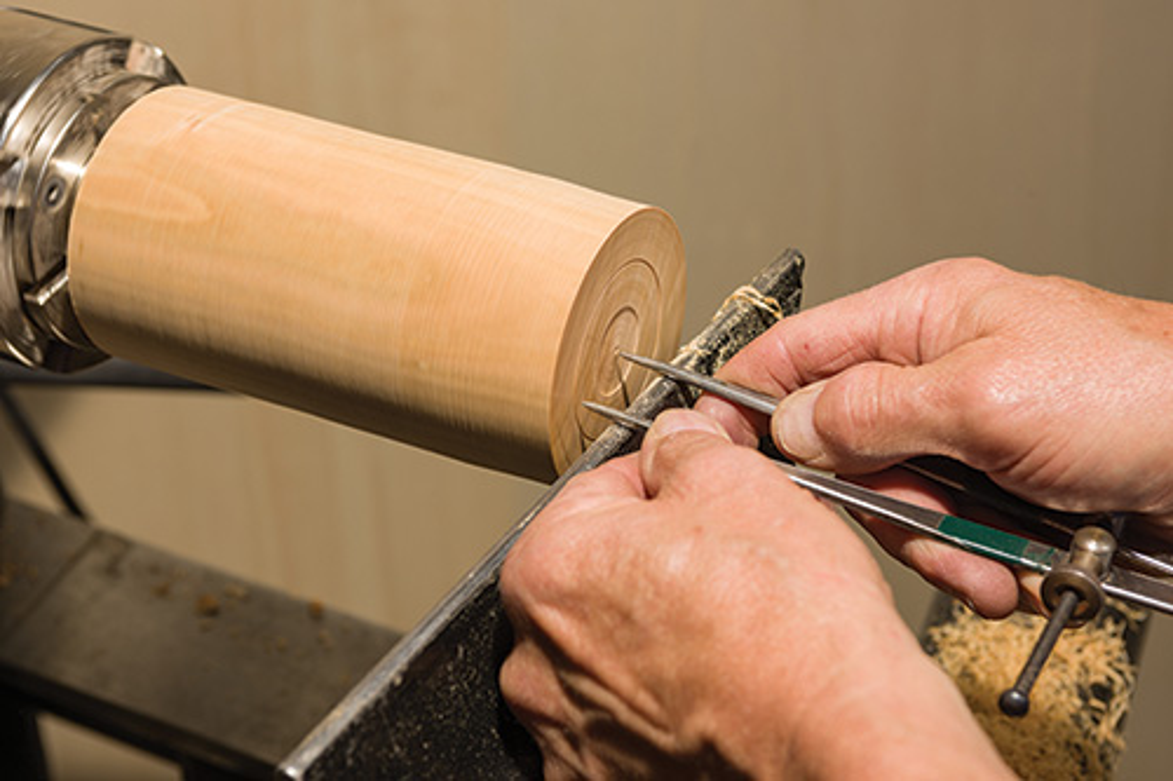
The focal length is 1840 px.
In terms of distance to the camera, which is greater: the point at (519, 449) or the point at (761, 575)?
point at (519, 449)
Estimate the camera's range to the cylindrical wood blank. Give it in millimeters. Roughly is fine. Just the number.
499
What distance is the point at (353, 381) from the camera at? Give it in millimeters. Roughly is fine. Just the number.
512
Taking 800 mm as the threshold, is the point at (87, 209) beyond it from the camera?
no
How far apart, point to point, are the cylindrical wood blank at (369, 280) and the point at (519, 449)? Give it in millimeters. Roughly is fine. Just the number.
63
